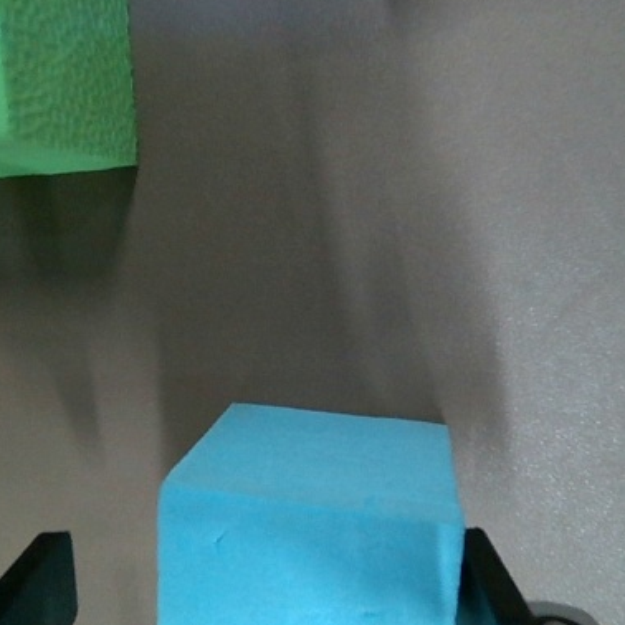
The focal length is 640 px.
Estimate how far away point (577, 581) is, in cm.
17.9
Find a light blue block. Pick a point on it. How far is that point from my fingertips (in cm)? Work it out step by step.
Where the fingertips would meet: at (264, 541), depth ≈ 16.4 cm
Light blue block: at (311, 528), depth ≈ 12.6 cm
Ahead = object depth - fingertip depth = 12.6 - 16.4 = -3.8 cm
Right of the fingertips ≈ 1.2 cm
Down from the fingertips ≈ -1.6 cm
Total distance = sqrt(ahead^2 + right^2 + down^2) = sqrt((-3.8)^2 + 1.2^2 + (-1.6)^2) = 4.3 cm
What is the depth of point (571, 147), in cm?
16.4
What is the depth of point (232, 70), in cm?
17.3
